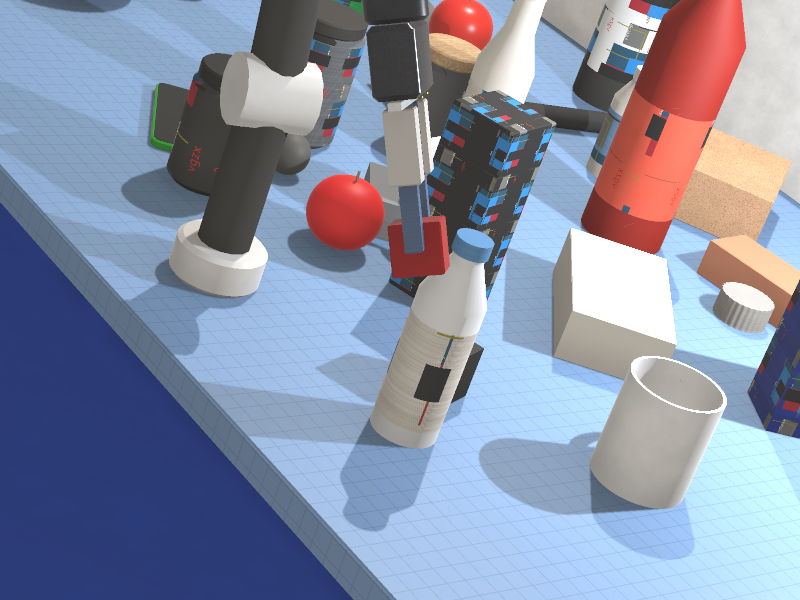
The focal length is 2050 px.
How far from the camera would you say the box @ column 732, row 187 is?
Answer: 219 centimeters
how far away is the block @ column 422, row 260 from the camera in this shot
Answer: 140 centimeters
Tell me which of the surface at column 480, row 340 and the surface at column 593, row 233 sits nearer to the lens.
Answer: the surface at column 480, row 340
